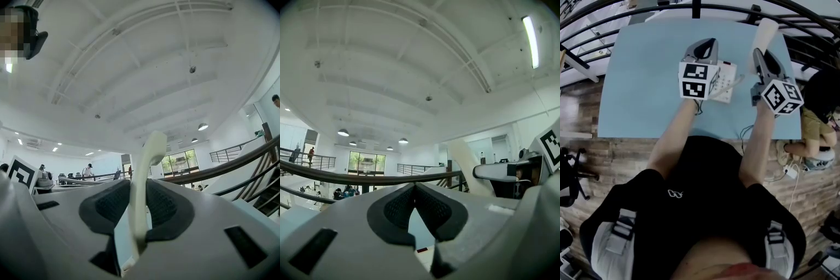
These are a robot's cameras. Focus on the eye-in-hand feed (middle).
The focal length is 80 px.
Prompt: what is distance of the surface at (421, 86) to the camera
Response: 2.78 m

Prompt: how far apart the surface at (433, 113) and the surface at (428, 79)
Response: 2.07 m

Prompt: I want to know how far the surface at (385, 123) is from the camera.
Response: 4.97 m

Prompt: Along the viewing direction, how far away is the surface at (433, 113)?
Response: 4.27 m

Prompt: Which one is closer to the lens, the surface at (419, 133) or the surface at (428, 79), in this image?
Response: the surface at (428, 79)

